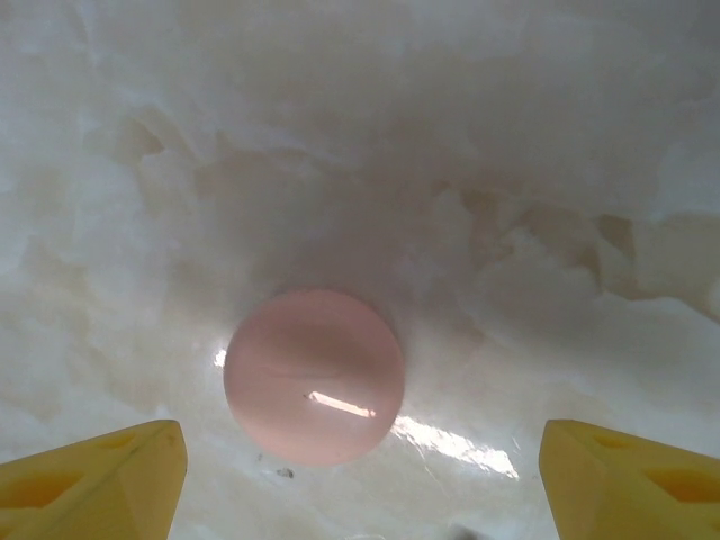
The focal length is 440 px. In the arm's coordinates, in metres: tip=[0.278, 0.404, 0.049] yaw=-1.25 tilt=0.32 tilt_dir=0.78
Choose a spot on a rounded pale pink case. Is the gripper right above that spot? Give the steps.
Rounded pale pink case: at (316, 366)
Spot straight below the gripper: (374, 397)
Error right in the image: about -0.015 m
Error up in the image: about 0.008 m
Image right, in the arm's axes = (cos(yaw), sin(yaw)) = (cos(-1.25), sin(-1.25)) = (0.315, -0.949)
Image up, in the arm's axes = (-sin(yaw), cos(yaw)) = (0.949, 0.315)
Move = error right * image right + error up * image up = -0.015 * (0.315, -0.949) + 0.008 * (0.949, 0.315) = (0.003, 0.017) m
Goal = tip + move = (0.278, 0.404) + (0.003, 0.017) = (0.281, 0.421) m
Length of the move = sqrt(0.003^2 + 0.017^2) = 0.017 m
Lined up (within 0.02 m)? 0.017 < 0.02, so yes
